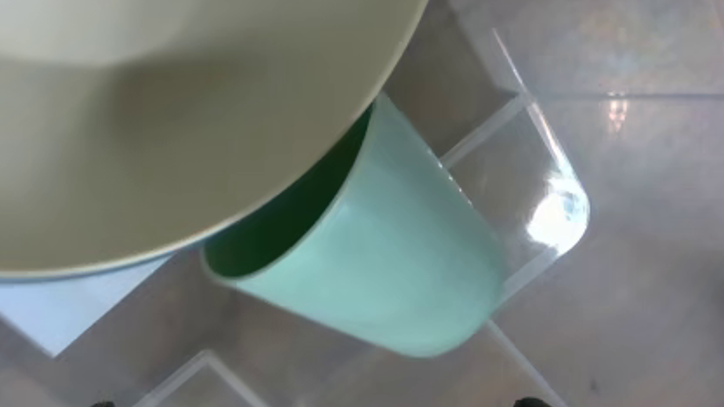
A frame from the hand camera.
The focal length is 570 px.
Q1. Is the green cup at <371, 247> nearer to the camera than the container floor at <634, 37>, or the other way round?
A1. The green cup

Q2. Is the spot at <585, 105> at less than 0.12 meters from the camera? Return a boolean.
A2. False

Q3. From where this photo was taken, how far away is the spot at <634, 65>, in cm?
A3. 26.1 centimeters

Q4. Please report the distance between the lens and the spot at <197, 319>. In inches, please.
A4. 9.0 inches

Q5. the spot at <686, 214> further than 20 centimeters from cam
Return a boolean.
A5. True

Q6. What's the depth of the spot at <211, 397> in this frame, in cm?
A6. 24.1 centimeters

